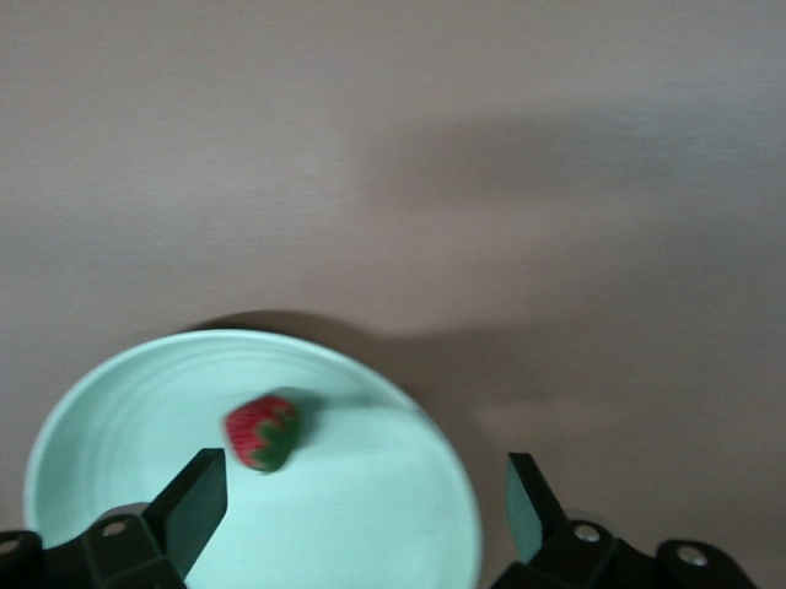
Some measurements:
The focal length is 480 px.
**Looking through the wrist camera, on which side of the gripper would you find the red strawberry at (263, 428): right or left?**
Left.

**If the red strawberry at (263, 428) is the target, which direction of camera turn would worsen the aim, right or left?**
Right.

